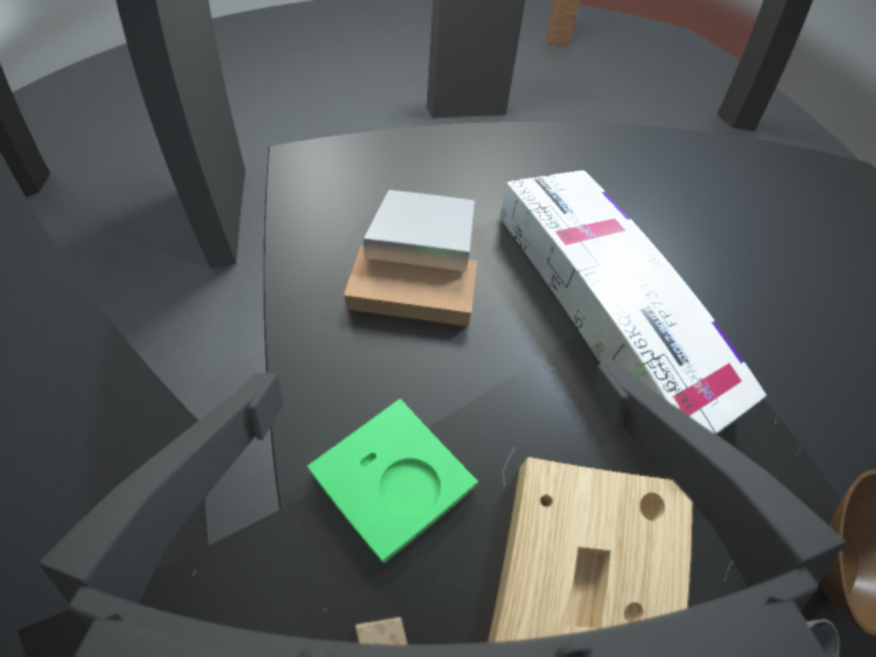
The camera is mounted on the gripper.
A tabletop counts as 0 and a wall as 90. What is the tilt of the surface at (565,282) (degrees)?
90

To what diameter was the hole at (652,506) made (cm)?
2

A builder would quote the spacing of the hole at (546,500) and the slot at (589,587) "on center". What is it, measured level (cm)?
6

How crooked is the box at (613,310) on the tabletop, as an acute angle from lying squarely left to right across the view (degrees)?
68

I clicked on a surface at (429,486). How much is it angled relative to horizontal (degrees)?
0

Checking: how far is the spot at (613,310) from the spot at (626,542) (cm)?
15

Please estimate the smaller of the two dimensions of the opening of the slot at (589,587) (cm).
2

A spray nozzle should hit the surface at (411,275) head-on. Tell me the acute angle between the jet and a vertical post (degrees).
0

